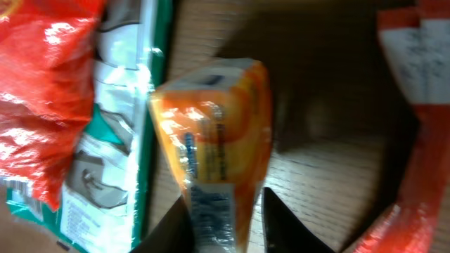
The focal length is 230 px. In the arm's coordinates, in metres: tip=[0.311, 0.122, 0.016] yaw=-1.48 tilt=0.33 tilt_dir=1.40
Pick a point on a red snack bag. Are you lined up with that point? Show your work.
Red snack bag: pixel (47, 27)
Going straight down, the gripper lands at: (222, 209)
Gap right in the image ≈ -0.054 m
Gap up in the image ≈ 0.069 m
Image right, in the arm's axes = (cos(yaw), sin(yaw)) = (cos(-1.48), sin(-1.48)) = (0.091, -0.996)
Image up, in the arm's axes = (-sin(yaw), cos(yaw)) = (0.996, 0.091)
Move = gap right * image right + gap up * image up = -0.054 * (0.091, -0.996) + 0.069 * (0.996, 0.091) = (0.064, 0.060) m
New position = tip + move = (0.311, 0.122) + (0.064, 0.060) = (0.375, 0.182) m
Length of the move = sqrt(0.064^2 + 0.060^2) = 0.088 m
Lined up (within 0.02 m)? 0.088 >= 0.02, so no
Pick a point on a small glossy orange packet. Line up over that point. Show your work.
Small glossy orange packet: pixel (211, 105)
Going straight down, the gripper lands at: (222, 209)
Gap right in the image ≈ 0.003 m
Gap up in the image ≈ 0.049 m
Image right, in the arm's axes = (cos(yaw), sin(yaw)) = (cos(-1.48), sin(-1.48)) = (0.091, -0.996)
Image up, in the arm's axes = (-sin(yaw), cos(yaw)) = (0.996, 0.091)
Move = gap right * image right + gap up * image up = 0.003 * (0.091, -0.996) + 0.049 * (0.996, 0.091) = (0.049, 0.001) m
New position = tip + move = (0.311, 0.122) + (0.049, 0.001) = (0.360, 0.123) m
Length of the move = sqrt(0.049^2 + 0.001^2) = 0.049 m
Lined up already (within 0.02 m)? 0.049 >= 0.02, so no
